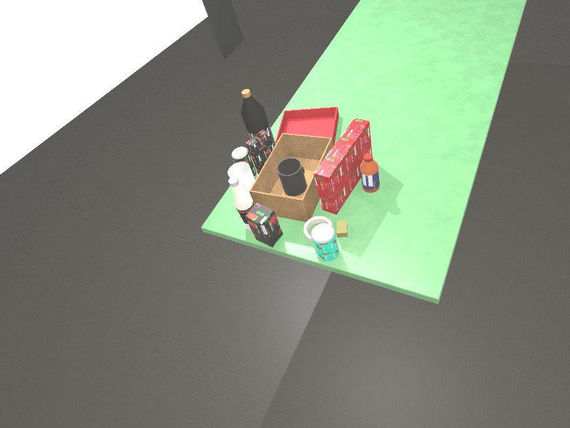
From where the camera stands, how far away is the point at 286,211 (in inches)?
54.13

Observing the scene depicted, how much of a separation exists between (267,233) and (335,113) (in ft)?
2.124

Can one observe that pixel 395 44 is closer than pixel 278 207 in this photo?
No

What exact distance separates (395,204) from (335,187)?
0.718ft

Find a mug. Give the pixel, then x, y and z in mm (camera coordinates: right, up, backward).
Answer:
(293, 181), at (32, 114, -1400)

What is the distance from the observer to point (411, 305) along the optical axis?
78.81 inches

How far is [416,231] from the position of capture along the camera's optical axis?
125.7 cm

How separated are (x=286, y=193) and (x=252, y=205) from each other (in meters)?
0.185

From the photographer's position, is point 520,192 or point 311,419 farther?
point 520,192

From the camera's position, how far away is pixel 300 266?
7.522 feet

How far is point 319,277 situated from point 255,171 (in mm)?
886

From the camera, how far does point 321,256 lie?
1.241 metres

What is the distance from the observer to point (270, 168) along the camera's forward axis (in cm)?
147.0

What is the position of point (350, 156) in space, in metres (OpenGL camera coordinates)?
(0.216, 0.188, -1.316)

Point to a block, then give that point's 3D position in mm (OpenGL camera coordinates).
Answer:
[342, 229], at (185, -50, -1298)

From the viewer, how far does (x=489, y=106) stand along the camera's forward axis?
1.528m

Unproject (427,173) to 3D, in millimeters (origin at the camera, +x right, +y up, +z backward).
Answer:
(496, 141, -1393)

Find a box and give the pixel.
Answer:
[260, 149]

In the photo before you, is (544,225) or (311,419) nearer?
(311,419)

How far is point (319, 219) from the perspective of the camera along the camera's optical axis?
135.0 cm
